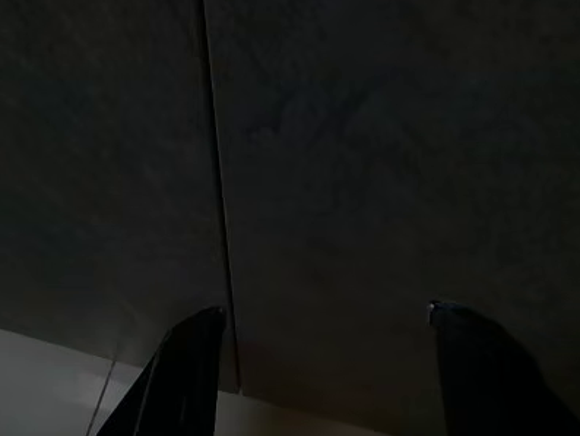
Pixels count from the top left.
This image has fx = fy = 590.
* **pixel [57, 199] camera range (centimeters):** 31
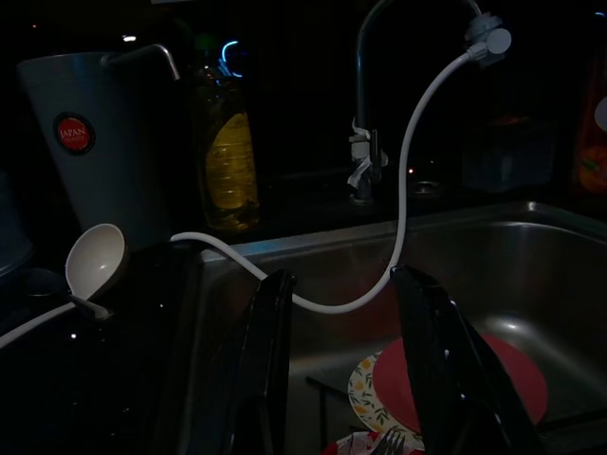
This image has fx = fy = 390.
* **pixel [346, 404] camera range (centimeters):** 51
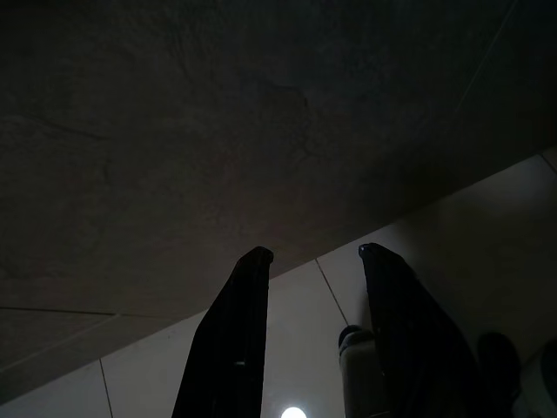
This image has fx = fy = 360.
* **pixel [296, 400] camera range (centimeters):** 64
